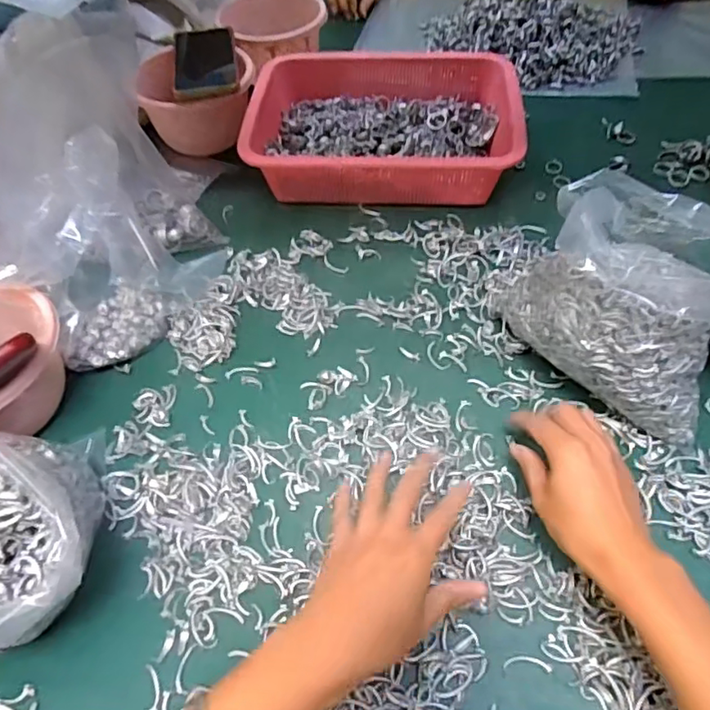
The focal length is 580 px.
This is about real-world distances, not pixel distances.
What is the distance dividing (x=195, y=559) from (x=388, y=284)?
1.023 feet

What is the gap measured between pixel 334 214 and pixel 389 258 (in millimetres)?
96

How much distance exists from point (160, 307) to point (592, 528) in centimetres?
42.2

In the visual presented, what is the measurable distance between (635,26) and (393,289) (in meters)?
0.631

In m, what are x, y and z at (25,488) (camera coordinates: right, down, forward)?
(-0.194, 0.079, 0.342)

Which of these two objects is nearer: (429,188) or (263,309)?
(263,309)

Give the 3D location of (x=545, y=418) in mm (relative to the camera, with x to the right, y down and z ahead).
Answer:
(135, 45, 412)

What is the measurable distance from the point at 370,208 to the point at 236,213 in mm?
152

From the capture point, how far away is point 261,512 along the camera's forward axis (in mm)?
447

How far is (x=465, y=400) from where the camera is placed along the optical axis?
0.500 meters

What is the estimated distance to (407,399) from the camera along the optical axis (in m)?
0.503

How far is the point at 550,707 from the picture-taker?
362mm

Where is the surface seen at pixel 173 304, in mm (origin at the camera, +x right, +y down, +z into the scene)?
(-179, -49, 571)

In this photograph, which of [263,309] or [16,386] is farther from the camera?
[263,309]

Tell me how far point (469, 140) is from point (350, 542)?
491 mm

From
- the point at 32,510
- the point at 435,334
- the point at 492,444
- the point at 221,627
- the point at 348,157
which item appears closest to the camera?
the point at 32,510

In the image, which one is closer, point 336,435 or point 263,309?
point 336,435

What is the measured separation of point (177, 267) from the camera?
0.553 meters

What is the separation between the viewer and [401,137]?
0.670 metres

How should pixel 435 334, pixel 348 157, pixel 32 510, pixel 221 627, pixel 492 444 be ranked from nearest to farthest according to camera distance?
pixel 32 510 → pixel 221 627 → pixel 492 444 → pixel 435 334 → pixel 348 157

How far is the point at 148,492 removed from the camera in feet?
1.500

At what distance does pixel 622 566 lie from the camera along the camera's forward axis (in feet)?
1.114

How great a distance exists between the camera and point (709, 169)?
0.673m
